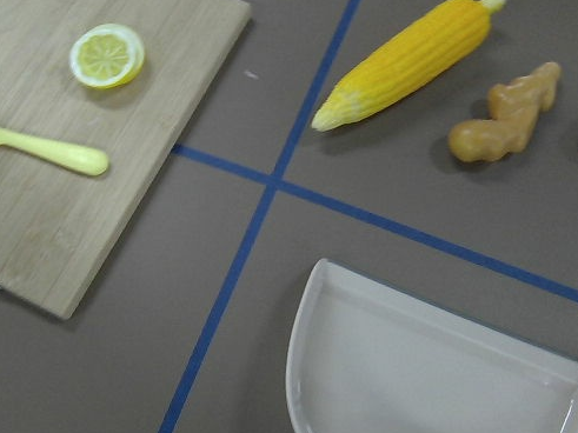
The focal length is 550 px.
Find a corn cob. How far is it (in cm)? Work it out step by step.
Location: (451, 31)
Endpoints: (392, 39), (423, 84)
Size in pixels = sqrt((423 - 392)^2 + (84 - 39)^2) = 55 px
Actual size ≈ 4.7 cm
Depth = focal length * actual size / size in pixels = 550 * 4.7 / 55 = 47.0 cm
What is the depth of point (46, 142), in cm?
47.0
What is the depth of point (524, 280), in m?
0.45
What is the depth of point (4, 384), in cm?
42.7
